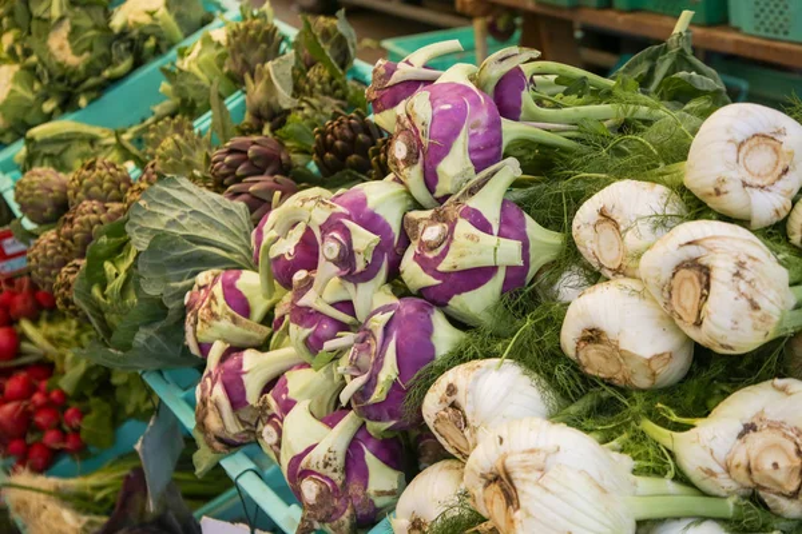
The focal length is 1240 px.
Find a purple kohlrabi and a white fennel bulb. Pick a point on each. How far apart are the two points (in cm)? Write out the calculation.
Purple kohlrabi: at (453, 136), depth ≈ 96.4 cm
White fennel bulb: at (721, 286), depth ≈ 81.4 cm
Gap in the image plane ≈ 20.4 cm
Depth gap = 96.4 - 81.4 = 15.0 cm
Total distance = sqrt(gap in the image plane^2 + depth gap^2) = sqrt(20.4^2 + 15.0^2) = 25.3 cm
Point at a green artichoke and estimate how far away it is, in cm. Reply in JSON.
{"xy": [249, 160], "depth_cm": 141.0}
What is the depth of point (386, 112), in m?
1.07
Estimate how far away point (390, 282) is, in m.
1.03
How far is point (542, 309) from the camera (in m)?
0.95
